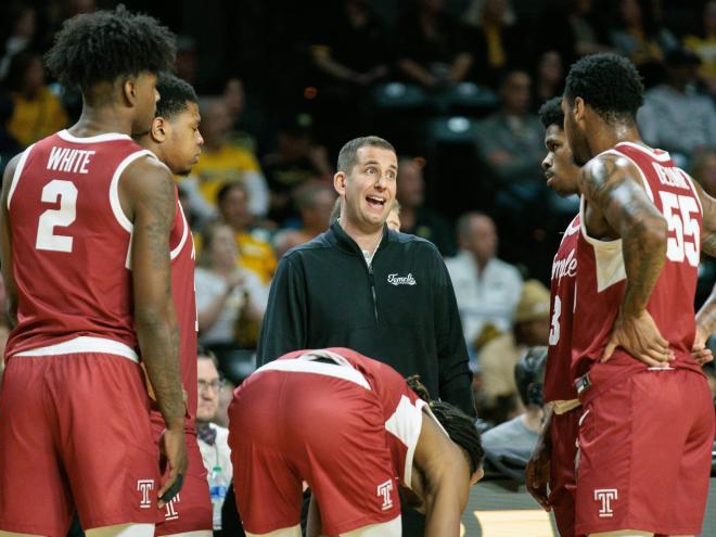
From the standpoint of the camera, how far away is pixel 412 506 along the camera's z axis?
31.5ft

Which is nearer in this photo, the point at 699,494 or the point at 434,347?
the point at 699,494

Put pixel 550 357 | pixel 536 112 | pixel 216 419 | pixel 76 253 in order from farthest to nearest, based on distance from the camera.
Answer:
pixel 536 112
pixel 216 419
pixel 550 357
pixel 76 253

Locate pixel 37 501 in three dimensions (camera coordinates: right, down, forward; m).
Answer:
(-0.94, 0.68, 7.67)

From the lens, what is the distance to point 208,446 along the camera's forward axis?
12719 mm

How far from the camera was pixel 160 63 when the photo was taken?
826 cm

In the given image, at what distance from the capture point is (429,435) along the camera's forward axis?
8.62 metres

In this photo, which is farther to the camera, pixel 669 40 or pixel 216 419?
pixel 669 40

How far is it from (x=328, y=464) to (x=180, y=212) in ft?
3.11

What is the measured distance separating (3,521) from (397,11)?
19.3m

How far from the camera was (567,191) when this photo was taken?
403 inches

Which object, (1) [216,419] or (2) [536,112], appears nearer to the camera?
(1) [216,419]

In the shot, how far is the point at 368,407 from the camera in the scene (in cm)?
847

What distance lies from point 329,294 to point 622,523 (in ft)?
8.75

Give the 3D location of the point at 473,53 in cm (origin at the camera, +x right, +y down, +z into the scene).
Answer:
(106, -198, 2406)

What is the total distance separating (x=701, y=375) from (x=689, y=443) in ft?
0.88

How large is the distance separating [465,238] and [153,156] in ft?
37.9

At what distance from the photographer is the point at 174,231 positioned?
8485mm

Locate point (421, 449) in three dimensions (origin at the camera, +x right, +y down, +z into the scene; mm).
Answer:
(210, 599, 8640)

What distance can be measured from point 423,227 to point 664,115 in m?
4.36

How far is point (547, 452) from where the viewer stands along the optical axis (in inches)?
381

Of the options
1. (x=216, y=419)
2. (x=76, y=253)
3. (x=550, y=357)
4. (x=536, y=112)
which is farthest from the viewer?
(x=536, y=112)

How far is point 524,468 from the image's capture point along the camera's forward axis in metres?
11.1
